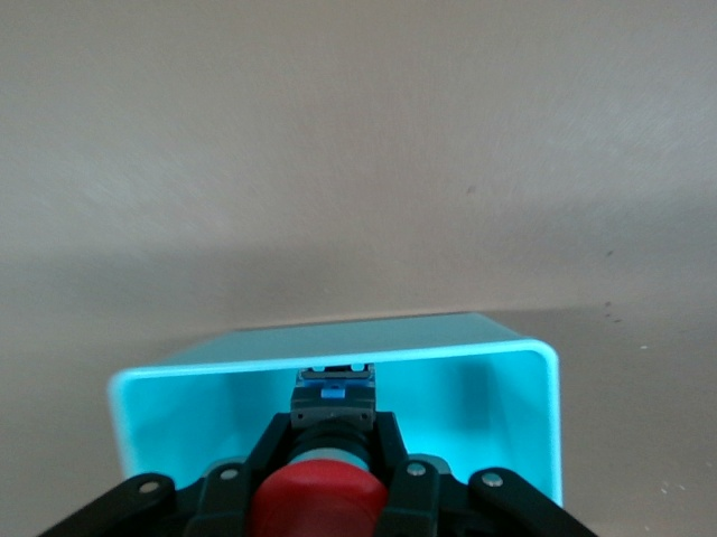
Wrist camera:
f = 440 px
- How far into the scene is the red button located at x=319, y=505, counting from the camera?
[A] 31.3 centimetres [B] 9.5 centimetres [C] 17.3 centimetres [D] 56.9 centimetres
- [B] 9.5 centimetres
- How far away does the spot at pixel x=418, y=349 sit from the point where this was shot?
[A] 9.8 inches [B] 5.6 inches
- [B] 5.6 inches
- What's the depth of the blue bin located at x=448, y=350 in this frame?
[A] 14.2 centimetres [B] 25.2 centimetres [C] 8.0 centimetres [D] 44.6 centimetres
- [A] 14.2 centimetres
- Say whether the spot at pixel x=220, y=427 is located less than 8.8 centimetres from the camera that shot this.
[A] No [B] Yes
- [A] No
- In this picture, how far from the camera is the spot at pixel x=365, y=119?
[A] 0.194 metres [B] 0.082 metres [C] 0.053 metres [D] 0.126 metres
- [A] 0.194 metres
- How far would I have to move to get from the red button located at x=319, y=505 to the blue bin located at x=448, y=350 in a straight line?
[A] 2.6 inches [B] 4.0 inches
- [A] 2.6 inches
